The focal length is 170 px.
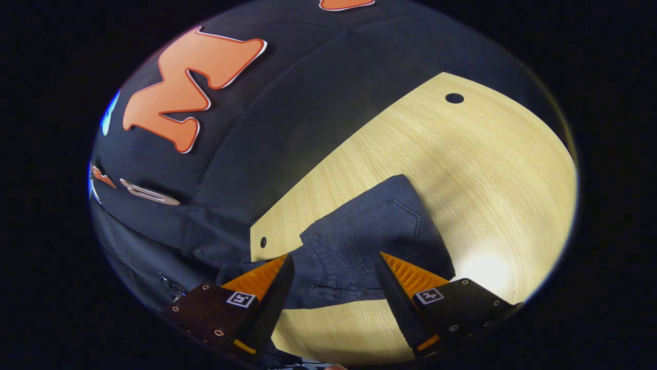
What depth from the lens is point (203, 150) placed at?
13.06 inches

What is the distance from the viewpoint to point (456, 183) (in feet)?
0.792

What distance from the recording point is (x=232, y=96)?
0.252m

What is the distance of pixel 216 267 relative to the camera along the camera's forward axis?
712mm

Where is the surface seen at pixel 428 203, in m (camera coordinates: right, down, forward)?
(0.185, 0.031, 0.267)

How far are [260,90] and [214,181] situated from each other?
356 mm

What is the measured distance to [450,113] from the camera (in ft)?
0.970

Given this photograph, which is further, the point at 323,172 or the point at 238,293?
the point at 323,172

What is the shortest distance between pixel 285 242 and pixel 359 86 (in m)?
0.563

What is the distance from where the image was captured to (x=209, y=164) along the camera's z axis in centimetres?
37.7

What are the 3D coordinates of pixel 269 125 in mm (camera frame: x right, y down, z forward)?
(-147, -176, 358)

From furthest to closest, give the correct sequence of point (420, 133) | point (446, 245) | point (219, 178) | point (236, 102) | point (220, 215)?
point (220, 215) > point (219, 178) > point (420, 133) > point (236, 102) > point (446, 245)

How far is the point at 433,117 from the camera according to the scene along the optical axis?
1.079ft

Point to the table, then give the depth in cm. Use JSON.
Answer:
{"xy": [462, 170], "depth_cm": 24.0}

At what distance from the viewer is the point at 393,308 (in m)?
0.078

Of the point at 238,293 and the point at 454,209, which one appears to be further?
the point at 454,209

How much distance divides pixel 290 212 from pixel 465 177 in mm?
519

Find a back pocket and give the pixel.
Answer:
(382, 226)

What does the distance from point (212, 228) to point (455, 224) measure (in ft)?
3.040
